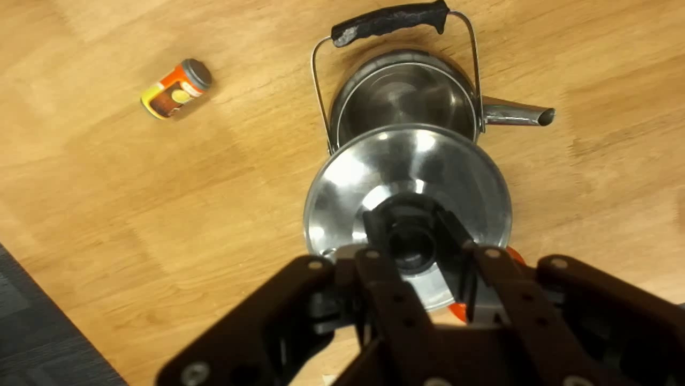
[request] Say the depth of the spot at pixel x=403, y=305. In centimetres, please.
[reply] About 9.3 centimetres from the camera.
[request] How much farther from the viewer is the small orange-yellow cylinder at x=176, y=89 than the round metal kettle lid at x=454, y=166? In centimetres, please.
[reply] The gap is 14.2 centimetres.
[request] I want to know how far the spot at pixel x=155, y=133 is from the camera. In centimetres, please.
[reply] Looks like 36.0 centimetres.
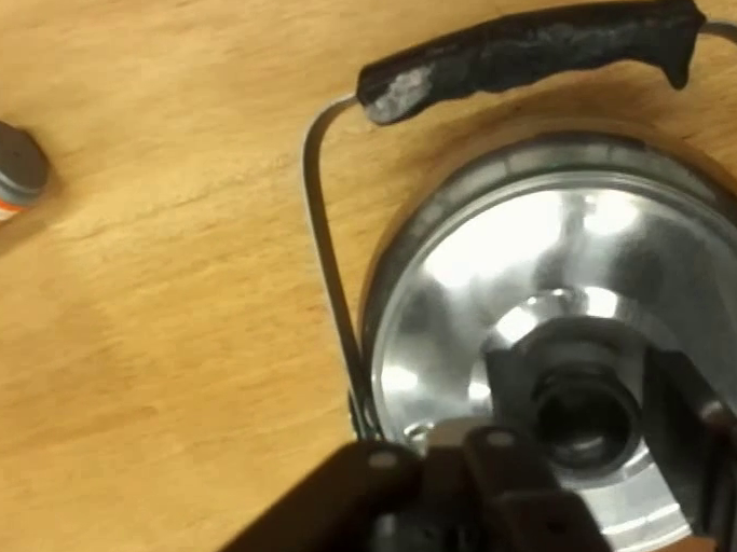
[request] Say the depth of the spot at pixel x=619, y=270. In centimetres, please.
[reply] About 16.4 centimetres from the camera.
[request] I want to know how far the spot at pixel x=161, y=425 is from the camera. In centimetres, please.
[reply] Looks like 29.0 centimetres.
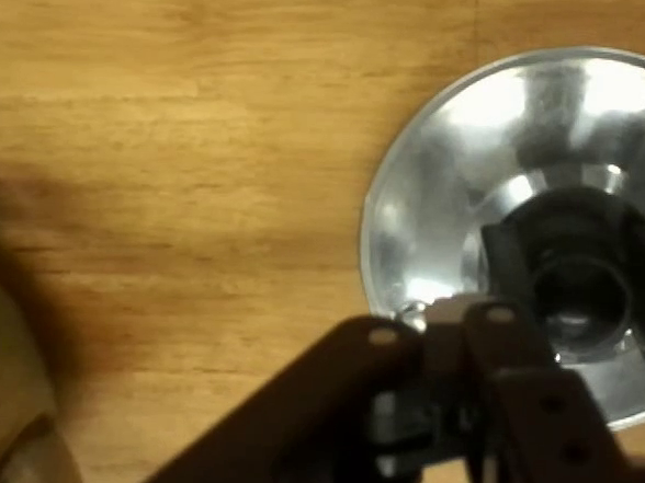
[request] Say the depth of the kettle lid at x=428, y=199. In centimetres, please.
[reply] About 18.1 centimetres from the camera.
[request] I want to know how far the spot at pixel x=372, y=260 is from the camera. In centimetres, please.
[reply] Looks like 19.0 centimetres.
